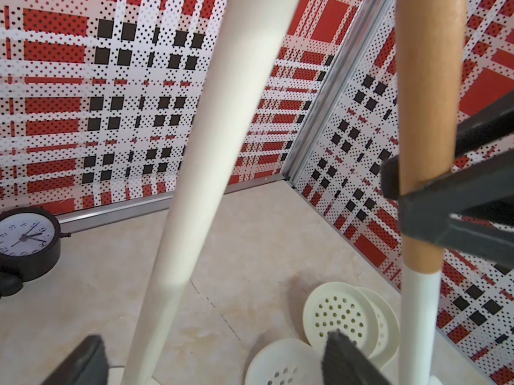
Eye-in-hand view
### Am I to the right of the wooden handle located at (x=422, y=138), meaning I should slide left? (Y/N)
N

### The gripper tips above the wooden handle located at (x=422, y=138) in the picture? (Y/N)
N.

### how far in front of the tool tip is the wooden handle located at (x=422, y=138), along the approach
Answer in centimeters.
That'd be 4.0 centimeters.

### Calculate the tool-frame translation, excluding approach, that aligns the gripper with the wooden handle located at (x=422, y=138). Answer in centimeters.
Move the gripper 7.2 centimeters right and 4.8 centimeters up.

